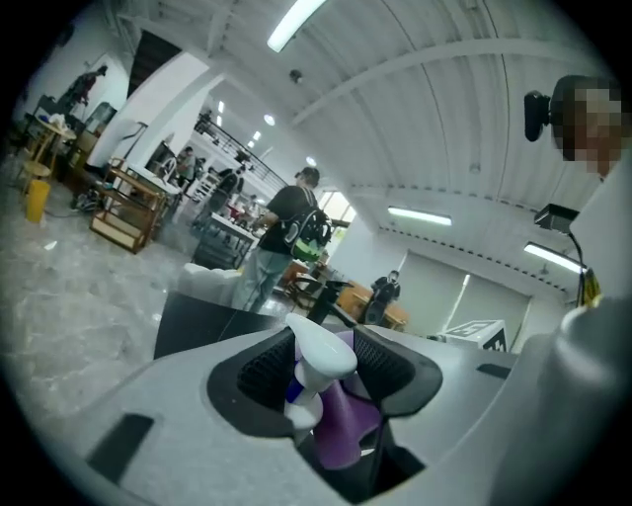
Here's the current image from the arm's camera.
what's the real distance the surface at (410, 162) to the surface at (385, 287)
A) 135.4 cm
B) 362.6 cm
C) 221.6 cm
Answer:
C
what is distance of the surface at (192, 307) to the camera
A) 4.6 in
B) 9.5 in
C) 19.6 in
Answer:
B
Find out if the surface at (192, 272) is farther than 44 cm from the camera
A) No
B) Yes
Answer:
B
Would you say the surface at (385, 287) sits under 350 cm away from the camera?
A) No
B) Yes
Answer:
B
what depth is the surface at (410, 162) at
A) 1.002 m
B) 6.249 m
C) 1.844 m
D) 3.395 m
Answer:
C
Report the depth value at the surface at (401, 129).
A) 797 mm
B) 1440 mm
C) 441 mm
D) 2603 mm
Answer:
B
